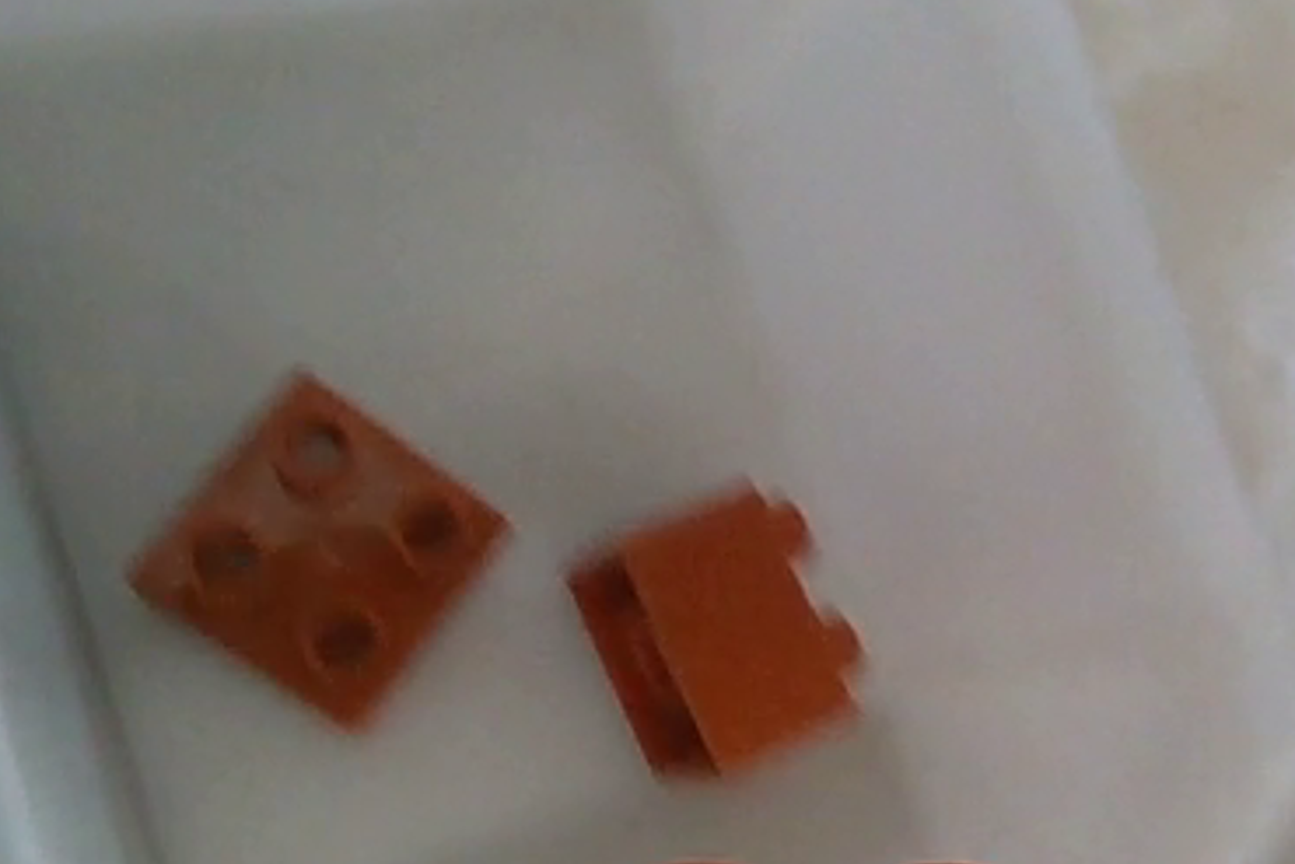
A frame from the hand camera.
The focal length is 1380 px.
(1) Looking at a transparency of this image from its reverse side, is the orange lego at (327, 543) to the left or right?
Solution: right
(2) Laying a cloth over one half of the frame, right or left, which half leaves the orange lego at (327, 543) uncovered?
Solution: right
